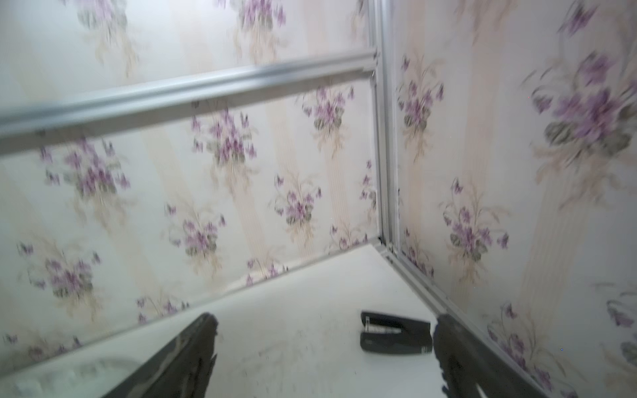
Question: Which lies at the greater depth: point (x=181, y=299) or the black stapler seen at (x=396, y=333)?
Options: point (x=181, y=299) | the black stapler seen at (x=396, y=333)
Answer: point (x=181, y=299)

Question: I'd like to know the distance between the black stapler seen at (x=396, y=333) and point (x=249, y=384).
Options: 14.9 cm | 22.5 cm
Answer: 22.5 cm

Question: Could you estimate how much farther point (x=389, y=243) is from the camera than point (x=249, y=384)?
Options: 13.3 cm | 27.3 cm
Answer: 27.3 cm

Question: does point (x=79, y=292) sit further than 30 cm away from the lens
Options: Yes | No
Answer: Yes

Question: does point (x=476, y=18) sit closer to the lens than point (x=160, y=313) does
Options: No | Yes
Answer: Yes

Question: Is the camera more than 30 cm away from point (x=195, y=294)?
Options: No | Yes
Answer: Yes

